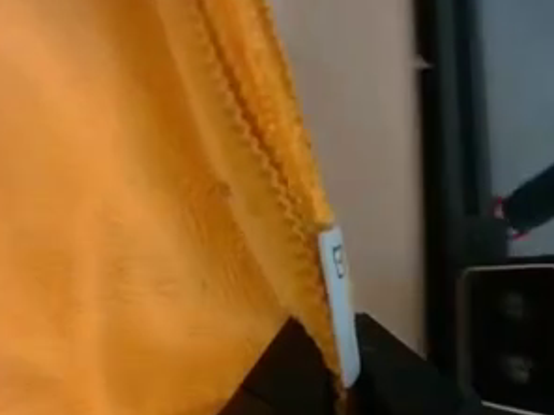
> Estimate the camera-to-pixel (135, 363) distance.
It's roughly 161 millimeters from the lens.
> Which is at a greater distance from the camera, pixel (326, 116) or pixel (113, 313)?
Pixel (326, 116) lies farther out.
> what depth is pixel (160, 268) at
161 millimeters or so.
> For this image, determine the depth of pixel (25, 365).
That's 156 millimeters.
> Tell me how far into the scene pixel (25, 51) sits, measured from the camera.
Close to 162 millimeters.
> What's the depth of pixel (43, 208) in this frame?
Pixel (43, 208) sits about 161 millimeters away.
